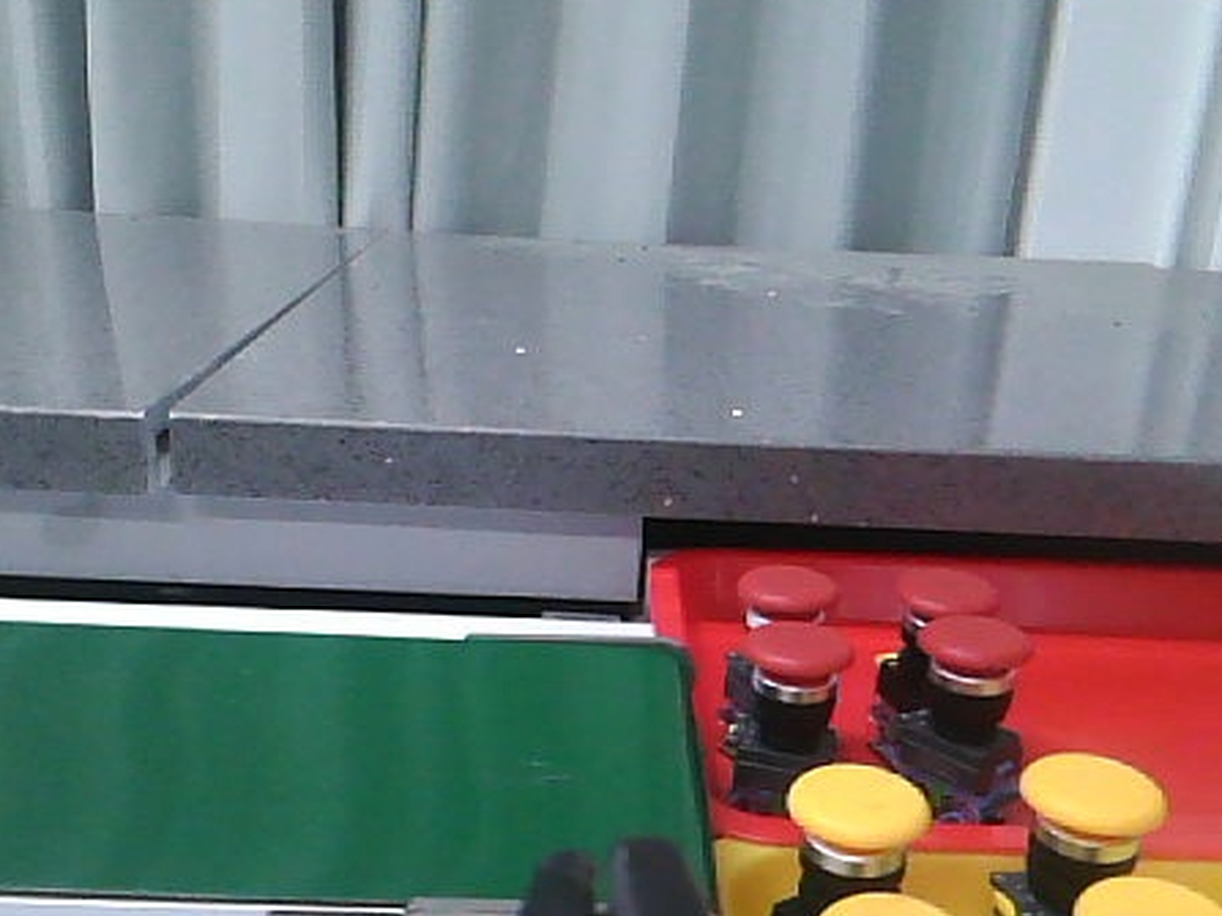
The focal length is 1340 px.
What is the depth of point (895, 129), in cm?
118.1
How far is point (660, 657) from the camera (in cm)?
45.9
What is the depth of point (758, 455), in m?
0.609
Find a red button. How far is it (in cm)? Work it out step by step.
Location: (969, 643)
Edge pixels: (922, 646), (1032, 646)
Span in the image = 1032 − 922 = 110 px
True span ≈ 3.6 cm
Distance from the camera = focal length × true span / span in the image = 1340 × 3.6 / 110 = 43.9 cm
